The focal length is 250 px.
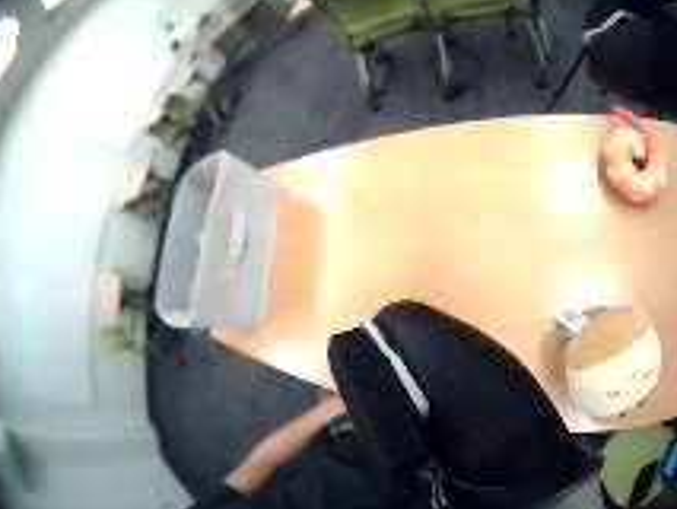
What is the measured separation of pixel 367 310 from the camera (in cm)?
40.8

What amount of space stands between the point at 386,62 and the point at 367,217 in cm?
163.1

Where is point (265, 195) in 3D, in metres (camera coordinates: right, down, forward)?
(-0.159, -0.127, 0.510)

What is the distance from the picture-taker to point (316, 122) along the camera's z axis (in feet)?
5.292

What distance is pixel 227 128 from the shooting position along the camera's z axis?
227.1 centimetres

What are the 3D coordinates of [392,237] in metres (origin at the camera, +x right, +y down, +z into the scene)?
(0.090, -0.028, 0.405)

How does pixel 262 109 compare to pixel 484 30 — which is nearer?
pixel 484 30

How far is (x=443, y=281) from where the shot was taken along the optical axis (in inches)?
14.03

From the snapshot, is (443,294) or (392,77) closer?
(443,294)

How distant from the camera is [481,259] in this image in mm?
334

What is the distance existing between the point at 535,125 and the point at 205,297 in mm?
632

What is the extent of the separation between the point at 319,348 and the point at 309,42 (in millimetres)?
2826

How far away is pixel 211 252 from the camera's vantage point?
400 millimetres

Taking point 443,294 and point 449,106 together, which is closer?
point 443,294

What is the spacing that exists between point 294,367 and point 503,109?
1403 mm

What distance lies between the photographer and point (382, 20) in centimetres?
87.4

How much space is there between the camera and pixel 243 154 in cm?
198.3

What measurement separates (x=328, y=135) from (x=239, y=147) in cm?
101.8

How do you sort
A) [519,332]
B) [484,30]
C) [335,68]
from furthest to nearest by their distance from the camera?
[335,68] → [484,30] → [519,332]

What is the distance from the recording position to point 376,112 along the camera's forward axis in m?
1.366

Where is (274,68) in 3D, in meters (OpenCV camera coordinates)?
(-0.675, -2.017, 2.152)

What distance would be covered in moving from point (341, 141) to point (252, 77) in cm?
193.1

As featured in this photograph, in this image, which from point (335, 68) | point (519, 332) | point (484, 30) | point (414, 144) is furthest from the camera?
point (335, 68)
